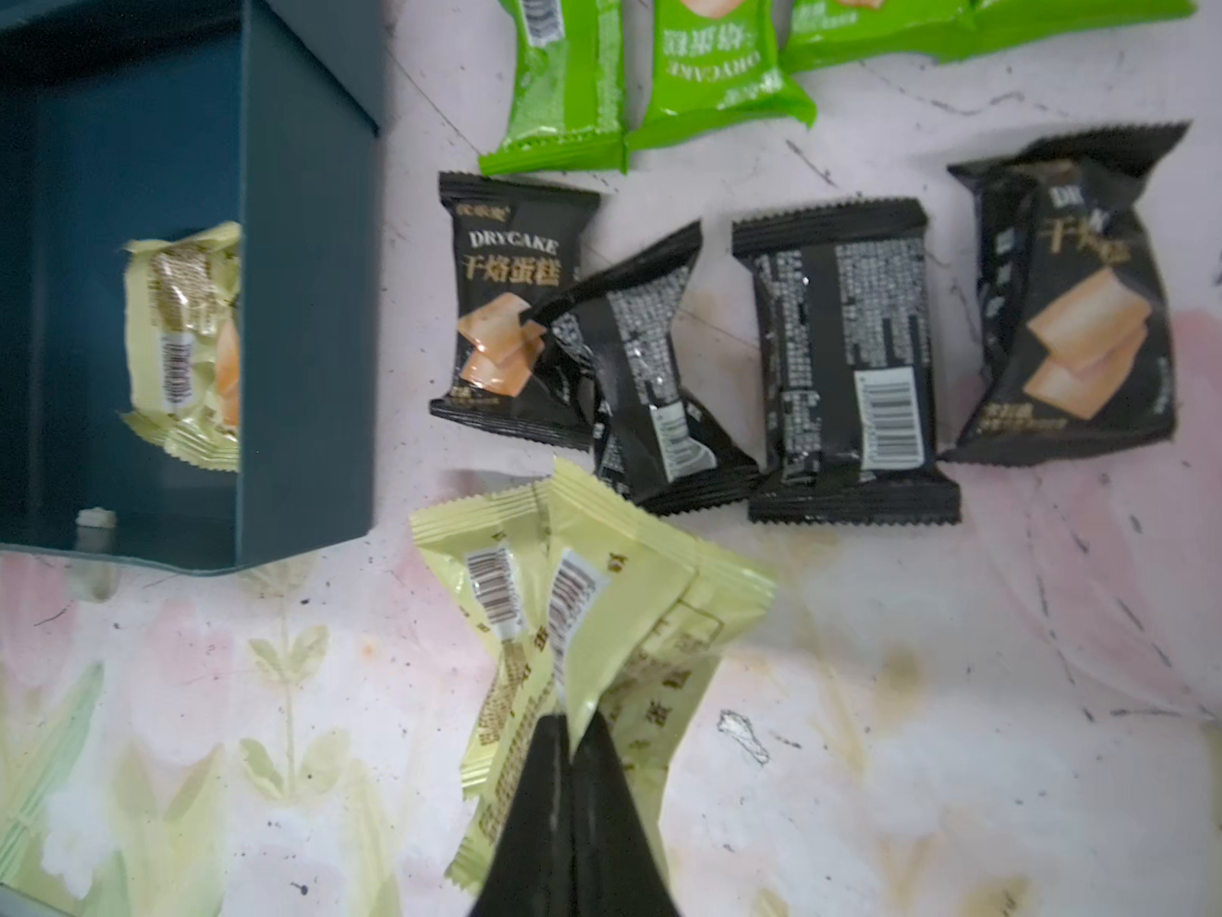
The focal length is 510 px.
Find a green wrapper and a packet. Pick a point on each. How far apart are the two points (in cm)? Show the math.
Green wrapper: at (721, 81), depth ≈ 15.0 cm
Packet: at (833, 262), depth ≈ 14.6 cm
Gap across the image ≈ 5.9 cm
Depth gap = 15.0 − 14.6 = 0.4 cm
Total distance = √(gap across the image² + depth gap²) = √(5.9² + 0.4²) = 5.9 cm
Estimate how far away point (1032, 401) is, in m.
0.124
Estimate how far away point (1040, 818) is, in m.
0.140
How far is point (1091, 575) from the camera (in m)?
0.140
